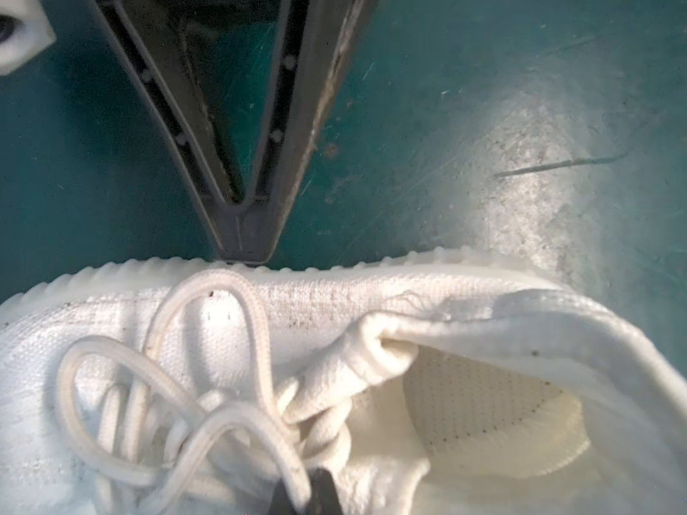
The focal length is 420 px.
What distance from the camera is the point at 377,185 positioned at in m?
0.170

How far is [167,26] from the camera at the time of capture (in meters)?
0.102

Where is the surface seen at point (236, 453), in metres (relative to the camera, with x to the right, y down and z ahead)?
(-0.028, 0.046, 0.106)

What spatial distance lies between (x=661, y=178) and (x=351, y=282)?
0.142 meters

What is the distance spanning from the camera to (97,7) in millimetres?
90

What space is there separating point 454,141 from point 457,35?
4.3cm

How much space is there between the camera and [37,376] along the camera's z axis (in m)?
0.117

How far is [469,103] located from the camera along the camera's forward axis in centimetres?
17.8

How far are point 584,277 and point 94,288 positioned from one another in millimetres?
179

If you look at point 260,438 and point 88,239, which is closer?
point 260,438

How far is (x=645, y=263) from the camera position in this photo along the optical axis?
0.180 m

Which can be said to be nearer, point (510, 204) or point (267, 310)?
point (267, 310)

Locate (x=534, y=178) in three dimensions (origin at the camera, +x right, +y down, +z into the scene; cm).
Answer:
(7.6, -3.0, 17.8)

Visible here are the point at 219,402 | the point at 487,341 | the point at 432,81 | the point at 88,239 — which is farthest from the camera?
the point at 432,81

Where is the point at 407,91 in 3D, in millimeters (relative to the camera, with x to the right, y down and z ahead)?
(26, -64, 175)

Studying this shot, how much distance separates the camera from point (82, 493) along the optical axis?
11.5 centimetres

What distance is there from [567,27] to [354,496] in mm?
189

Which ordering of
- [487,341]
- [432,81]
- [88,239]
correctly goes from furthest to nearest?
[432,81] → [88,239] → [487,341]

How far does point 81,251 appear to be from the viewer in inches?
6.12

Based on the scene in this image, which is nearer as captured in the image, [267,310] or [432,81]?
[267,310]

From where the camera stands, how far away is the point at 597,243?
178 mm

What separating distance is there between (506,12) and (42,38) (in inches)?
6.91

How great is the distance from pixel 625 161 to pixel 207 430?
18.4 cm
